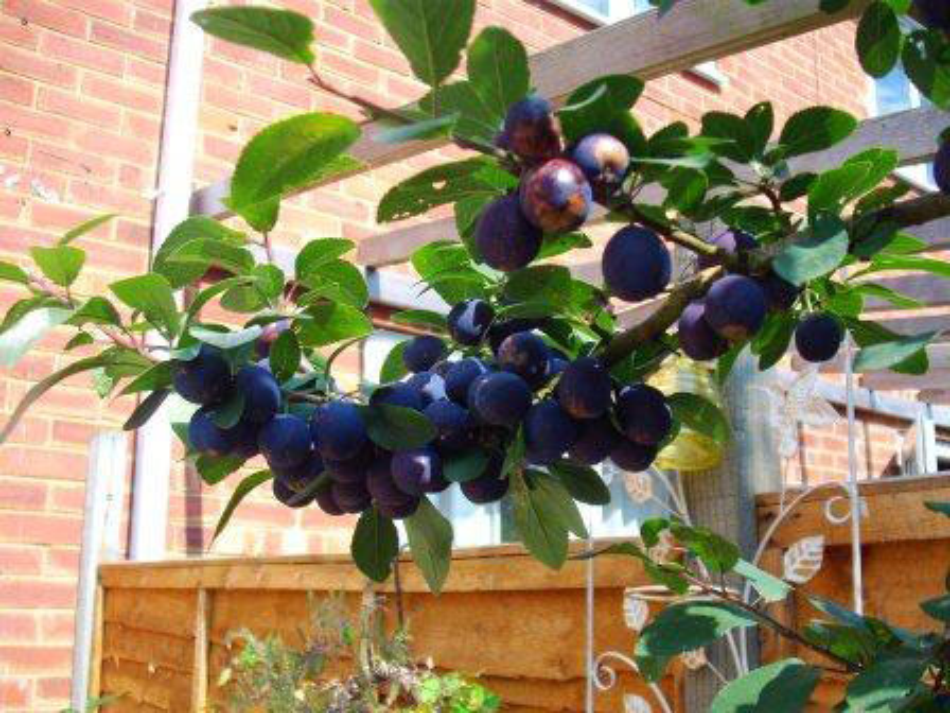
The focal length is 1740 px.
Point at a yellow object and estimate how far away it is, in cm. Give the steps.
Pixel: (688, 438)
Edge pixels: (683, 357), (692, 470)
Size in the image = √((692 - 683)² + (470 - 357)²) = 113 px
True size ≈ 11.9 cm
Distance from the camera = focal length × true size / size in the image = 1740 × 11.9 / 113 = 183.2 cm
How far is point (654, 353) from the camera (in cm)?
107.2
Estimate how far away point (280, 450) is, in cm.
103.6
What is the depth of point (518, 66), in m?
0.931
